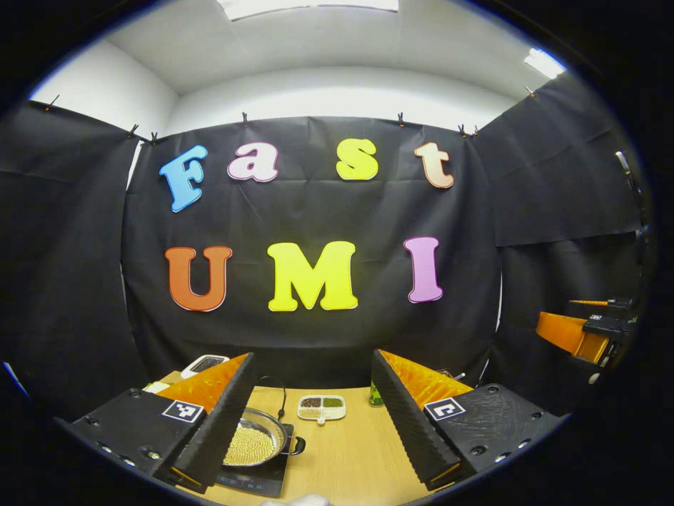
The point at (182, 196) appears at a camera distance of 79.4 cm.
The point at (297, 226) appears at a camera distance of 84.7 cm.
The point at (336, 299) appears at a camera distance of 83.9 cm.
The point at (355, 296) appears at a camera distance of 85.0 cm.
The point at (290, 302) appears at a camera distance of 81.8 cm.
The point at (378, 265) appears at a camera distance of 87.0 cm.
